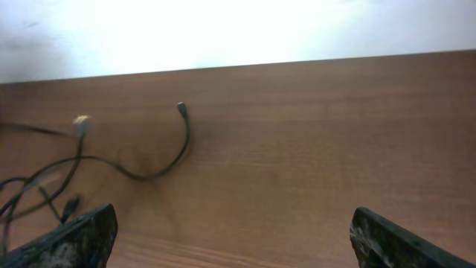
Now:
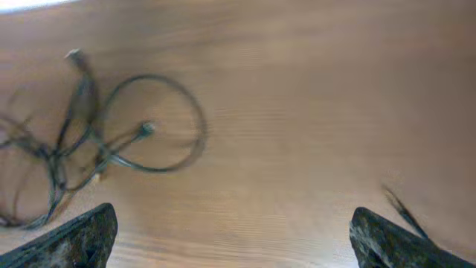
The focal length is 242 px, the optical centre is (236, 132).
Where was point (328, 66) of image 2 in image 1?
[377, 122]
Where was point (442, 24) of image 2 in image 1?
[463, 98]
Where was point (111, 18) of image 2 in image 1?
[205, 82]
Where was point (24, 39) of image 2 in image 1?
[136, 93]
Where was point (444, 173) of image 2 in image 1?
out of view
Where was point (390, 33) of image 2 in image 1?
[424, 102]
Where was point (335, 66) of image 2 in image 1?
[383, 122]
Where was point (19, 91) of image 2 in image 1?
[125, 128]
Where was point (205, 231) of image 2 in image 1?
[277, 249]
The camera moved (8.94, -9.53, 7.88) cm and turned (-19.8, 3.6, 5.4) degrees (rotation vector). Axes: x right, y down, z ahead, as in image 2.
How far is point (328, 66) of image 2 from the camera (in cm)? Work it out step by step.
In image 1: (377, 122)
Lens distortion: small
Without the rotation = (377, 122) rotated by (19.8, -3.6, -5.4) degrees = (363, 22)
Disparity in y = 22 - 66 = -44 px
Pixels from centre = 22 - 132 = -110 px
Depth = (focal length · move down - pixels from centre · move ahead) / disparity = (242 · (-9.53) - (-110) · 7.88) / (-44) = (-2306.26 - (-866.8)) / (-44) = -1439.46 / (-44) = 32.7 cm
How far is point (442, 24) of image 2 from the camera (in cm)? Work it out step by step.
In image 1: (463, 98)
Lens distortion: small
Without the rotation = (463, 98) rotated by (19.8, -3.6, -5.4) degrees = (455, -14)
Disparity in y = -14 - 24 = -38 px
Pixels from centre = -14 - 132 = -146 px
Depth = (focal length · move down - pixels from centre · move ahead) / disparity = (242 · (-9.53) - (-146) · 7.88) / (-38) = (-2306.26 - (-1150.48)) / (-38) = -1155.78 / (-38) = 30.4 cm
